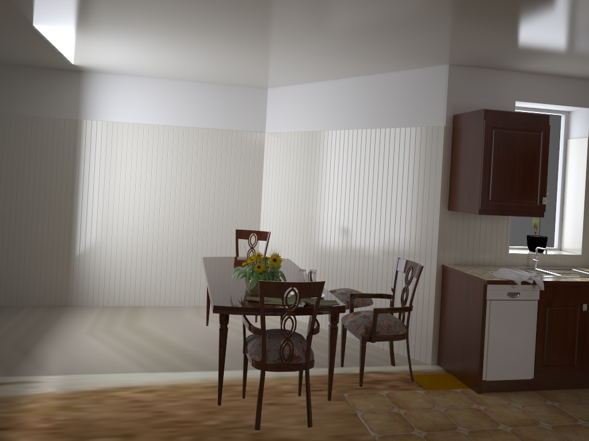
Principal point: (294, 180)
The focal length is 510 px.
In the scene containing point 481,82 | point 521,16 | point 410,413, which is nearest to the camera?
point 521,16

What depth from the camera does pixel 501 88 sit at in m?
4.24

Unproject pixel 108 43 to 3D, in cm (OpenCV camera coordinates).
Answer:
(-148, -109, 404)

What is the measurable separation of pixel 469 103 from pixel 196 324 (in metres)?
3.20

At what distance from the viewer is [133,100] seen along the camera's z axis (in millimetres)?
5404

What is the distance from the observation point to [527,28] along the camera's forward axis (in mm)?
3118

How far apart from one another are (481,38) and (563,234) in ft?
7.46

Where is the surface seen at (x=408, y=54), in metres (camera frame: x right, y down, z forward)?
(0.87, -0.96, 3.89)

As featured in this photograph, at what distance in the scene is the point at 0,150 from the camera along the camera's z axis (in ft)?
16.8

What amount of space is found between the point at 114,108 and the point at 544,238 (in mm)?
4367

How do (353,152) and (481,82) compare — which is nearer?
(481,82)

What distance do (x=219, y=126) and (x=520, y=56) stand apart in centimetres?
312

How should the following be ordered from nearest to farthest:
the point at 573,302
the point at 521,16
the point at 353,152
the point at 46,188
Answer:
1. the point at 521,16
2. the point at 573,302
3. the point at 353,152
4. the point at 46,188

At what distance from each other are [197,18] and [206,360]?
8.35ft

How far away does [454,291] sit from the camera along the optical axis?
156 inches

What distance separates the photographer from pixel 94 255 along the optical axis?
5.34 metres

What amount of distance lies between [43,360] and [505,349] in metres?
3.38

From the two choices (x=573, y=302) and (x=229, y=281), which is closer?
(x=229, y=281)

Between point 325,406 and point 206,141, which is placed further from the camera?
point 206,141

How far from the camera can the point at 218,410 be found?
123 inches

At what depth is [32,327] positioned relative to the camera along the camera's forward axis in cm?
453

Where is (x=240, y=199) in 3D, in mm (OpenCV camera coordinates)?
(-604, 219, 5652)

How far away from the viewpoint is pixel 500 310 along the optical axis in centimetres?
359
